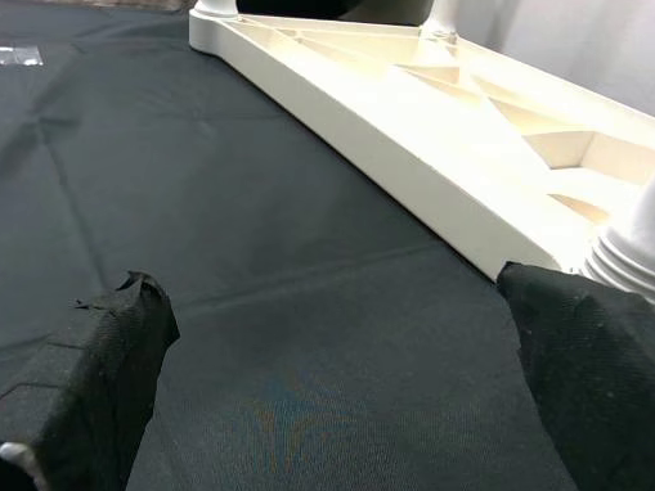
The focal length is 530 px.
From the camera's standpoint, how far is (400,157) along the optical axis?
1.113 feet

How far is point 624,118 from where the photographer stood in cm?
53.4

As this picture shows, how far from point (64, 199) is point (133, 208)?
0.034m

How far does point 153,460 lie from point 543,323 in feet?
0.409

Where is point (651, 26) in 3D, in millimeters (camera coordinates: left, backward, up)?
(-394, -660, 268)

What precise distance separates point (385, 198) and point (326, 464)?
0.208 meters

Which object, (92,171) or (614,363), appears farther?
(92,171)

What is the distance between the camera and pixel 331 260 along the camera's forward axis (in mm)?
272

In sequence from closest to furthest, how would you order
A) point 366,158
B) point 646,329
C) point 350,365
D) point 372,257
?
1. point 646,329
2. point 350,365
3. point 372,257
4. point 366,158

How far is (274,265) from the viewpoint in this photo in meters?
0.256

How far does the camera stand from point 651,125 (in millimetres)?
514

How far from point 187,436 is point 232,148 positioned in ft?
0.765

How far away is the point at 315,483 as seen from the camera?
164 millimetres

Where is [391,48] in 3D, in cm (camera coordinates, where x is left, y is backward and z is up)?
(-7.4, -61.3, 22.9)

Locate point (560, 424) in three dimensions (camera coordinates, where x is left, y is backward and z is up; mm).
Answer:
(-37, -85, -28)

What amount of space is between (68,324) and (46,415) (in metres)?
0.017

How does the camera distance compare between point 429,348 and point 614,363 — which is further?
point 429,348

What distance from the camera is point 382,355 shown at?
0.220 metres

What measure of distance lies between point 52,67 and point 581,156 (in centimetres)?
45.6

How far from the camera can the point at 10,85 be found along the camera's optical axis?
14.59 inches

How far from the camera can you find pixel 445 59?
63.7cm

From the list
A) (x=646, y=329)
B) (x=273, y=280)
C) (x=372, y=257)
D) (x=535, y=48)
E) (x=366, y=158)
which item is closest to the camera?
(x=646, y=329)

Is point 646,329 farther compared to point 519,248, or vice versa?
point 519,248
